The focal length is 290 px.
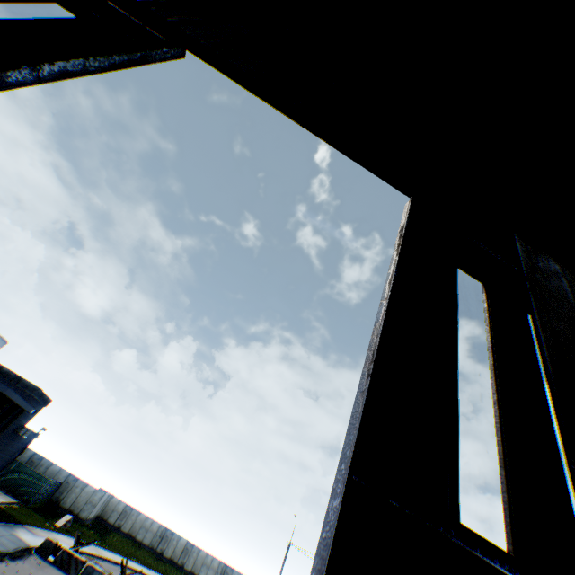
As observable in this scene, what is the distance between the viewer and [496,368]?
409 cm

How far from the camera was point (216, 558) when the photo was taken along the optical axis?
4494 cm

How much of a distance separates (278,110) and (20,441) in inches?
1299

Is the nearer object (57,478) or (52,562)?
(52,562)

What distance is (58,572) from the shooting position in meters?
17.8

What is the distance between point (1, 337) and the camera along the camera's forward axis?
148ft

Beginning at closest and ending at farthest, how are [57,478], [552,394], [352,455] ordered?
1. [352,455]
2. [552,394]
3. [57,478]

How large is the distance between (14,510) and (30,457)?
1374 centimetres

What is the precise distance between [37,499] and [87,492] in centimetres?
633

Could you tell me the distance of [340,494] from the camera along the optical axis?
2377mm

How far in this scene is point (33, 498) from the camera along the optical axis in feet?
93.6

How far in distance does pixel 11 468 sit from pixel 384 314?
42587 millimetres

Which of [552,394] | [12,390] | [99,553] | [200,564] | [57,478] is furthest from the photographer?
[200,564]

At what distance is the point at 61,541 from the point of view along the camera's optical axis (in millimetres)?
23188

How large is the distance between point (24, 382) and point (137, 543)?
35662 millimetres

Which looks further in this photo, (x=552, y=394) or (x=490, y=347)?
(x=490, y=347)

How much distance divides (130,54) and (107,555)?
39446 millimetres

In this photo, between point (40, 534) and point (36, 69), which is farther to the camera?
point (40, 534)

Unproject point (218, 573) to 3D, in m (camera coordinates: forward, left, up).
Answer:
(44.09, 10.54, -43.89)

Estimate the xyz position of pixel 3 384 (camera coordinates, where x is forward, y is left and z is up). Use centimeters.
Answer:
(1730, 1711, -586)

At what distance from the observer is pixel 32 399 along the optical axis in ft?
72.2

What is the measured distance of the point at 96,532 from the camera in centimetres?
3266

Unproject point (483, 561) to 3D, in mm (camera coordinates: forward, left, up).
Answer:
(2547, -1739, -2424)
